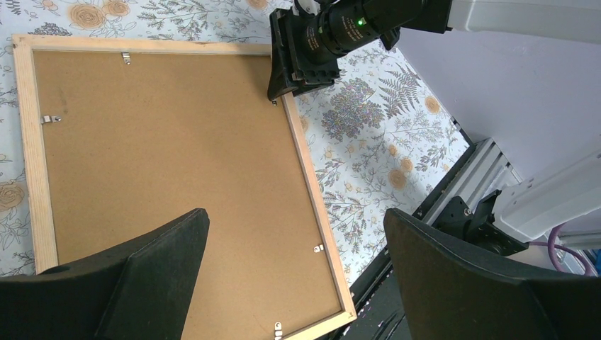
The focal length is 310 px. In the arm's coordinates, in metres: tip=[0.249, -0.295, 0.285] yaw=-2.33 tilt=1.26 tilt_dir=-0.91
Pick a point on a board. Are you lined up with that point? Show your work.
Board: pixel (171, 141)
Where the gripper would land, going straight down: (209, 255)
Gap right in the image ≈ -0.063 m
Gap up in the image ≈ 0.144 m
Image right, in the arm's axes = (cos(yaw), sin(yaw)) = (cos(-2.33), sin(-2.33)) = (-0.688, -0.725)
Image up, in the arm's axes = (-sin(yaw), cos(yaw)) = (0.725, -0.688)
Move = gap right × image right + gap up × image up = -0.063 × (-0.688, -0.725) + 0.144 × (0.725, -0.688) = (0.148, -0.053) m
Target = tip + move = (0.249, -0.295) + (0.148, -0.053) = (0.397, -0.348) m
Distance to move = √(0.148² + (-0.053)²) = 0.157 m
Lined up (within 0.02 m)? 0.157 ≥ 0.02, so no
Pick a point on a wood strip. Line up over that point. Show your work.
Wood strip: pixel (40, 205)
Where the gripper would land, going straight down: (209, 255)
Gap right in the image ≈ -0.183 m
Gap up in the image ≈ 0.044 m
Image right, in the arm's axes = (cos(yaw), sin(yaw)) = (cos(-2.33), sin(-2.33)) = (-0.688, -0.725)
Image up, in the arm's axes = (-sin(yaw), cos(yaw)) = (0.725, -0.688)
Move = gap right × image right + gap up × image up = -0.183 × (-0.688, -0.725) + 0.044 × (0.725, -0.688) = (0.158, 0.102) m
Target = tip + move = (0.249, -0.295) + (0.158, 0.102) = (0.407, -0.193) m
Distance to move = √(0.158² + 0.102²) = 0.188 m
Lined up to begin with (within 0.02 m)? 0.188 ≥ 0.02, so no
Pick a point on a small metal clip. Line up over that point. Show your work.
Small metal clip: pixel (47, 118)
Where the gripper would land, going straight down: (209, 255)
Gap right in the image ≈ -0.200 m
Gap up in the image ≈ 0.147 m
Image right, in the arm's axes = (cos(yaw), sin(yaw)) = (cos(-2.33), sin(-2.33)) = (-0.688, -0.725)
Image up, in the arm's axes = (-sin(yaw), cos(yaw)) = (0.725, -0.688)
Move = gap right × image right + gap up × image up = -0.200 × (-0.688, -0.725) + 0.147 × (0.725, -0.688) = (0.244, 0.044) m
Target = tip + move = (0.249, -0.295) + (0.244, 0.044) = (0.493, -0.251) m
Distance to move = √(0.244² + 0.044²) = 0.248 m
Lined up to begin with (within 0.02 m)? 0.248 ≥ 0.02, so no
